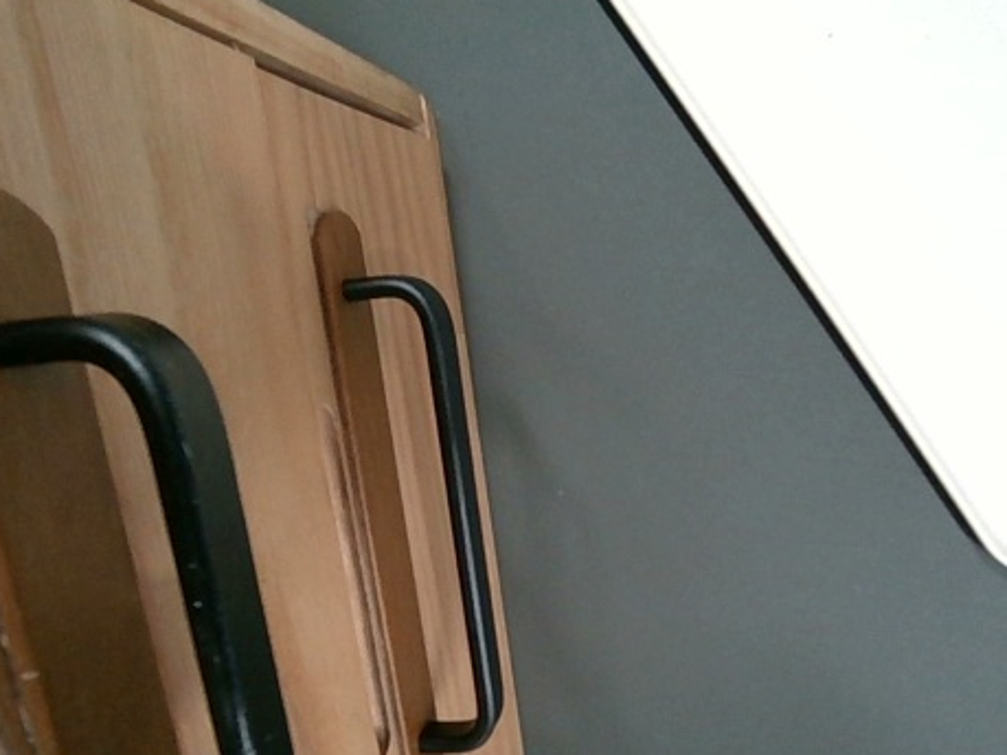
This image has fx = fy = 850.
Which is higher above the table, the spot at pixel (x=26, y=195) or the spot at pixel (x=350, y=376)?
spot at pixel (x=26, y=195)
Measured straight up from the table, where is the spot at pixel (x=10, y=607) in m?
0.293
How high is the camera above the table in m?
0.396
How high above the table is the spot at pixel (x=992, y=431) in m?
0.000
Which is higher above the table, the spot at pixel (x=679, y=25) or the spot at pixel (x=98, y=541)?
spot at pixel (x=98, y=541)
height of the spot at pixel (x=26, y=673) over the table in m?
0.295
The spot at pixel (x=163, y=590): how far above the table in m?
0.257
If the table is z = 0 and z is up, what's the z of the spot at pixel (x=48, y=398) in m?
0.274
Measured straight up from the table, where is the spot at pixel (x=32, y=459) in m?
0.281
